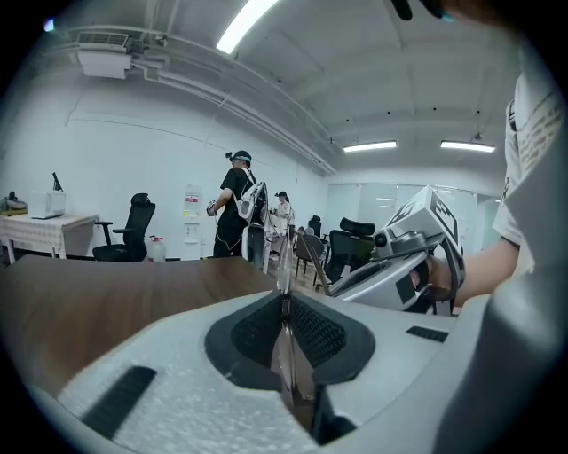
> What is the direct line distance between pixel (300, 155) and pixel (321, 185)? Measure in m. Just the number.
1.39
> Tell me the distance between pixel (217, 154) and pixel (362, 233). Measure in m. Just the number.
2.51
> how far pixel (288, 194) from pixel (265, 249)
Measure in m. Just the number.
1.88
> Camera distance of pixel (265, 249)? Measure in m. Just the number.
2.06
> Pixel (300, 155) or pixel (275, 273), which one's closer?
pixel (275, 273)
